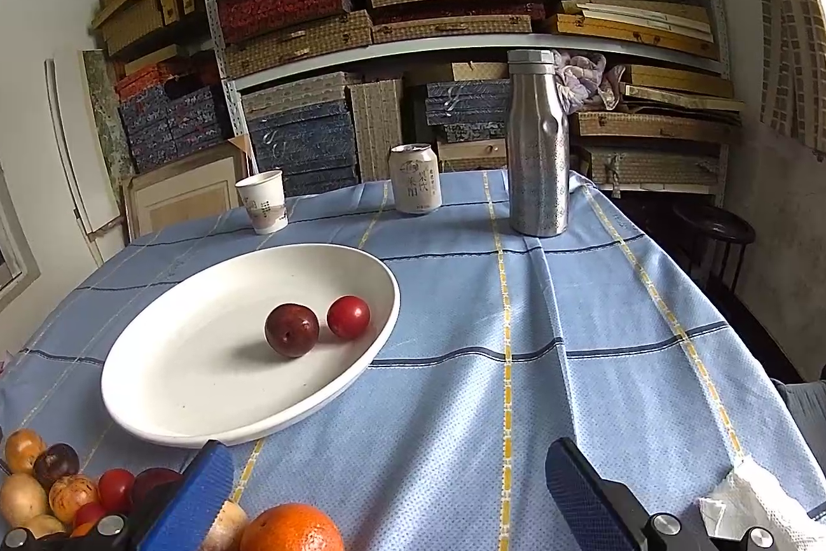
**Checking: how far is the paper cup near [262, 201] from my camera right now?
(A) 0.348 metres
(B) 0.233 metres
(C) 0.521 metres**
(C)

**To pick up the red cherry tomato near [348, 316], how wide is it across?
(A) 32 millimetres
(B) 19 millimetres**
(A)

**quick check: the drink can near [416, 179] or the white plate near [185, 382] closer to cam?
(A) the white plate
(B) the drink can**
(A)

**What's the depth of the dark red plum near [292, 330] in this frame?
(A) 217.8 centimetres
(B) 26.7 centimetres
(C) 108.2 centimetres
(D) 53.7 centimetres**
(B)

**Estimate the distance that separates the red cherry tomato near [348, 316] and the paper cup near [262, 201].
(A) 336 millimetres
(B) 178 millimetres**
(A)

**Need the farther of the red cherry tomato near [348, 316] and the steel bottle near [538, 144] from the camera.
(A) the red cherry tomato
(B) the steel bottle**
(B)

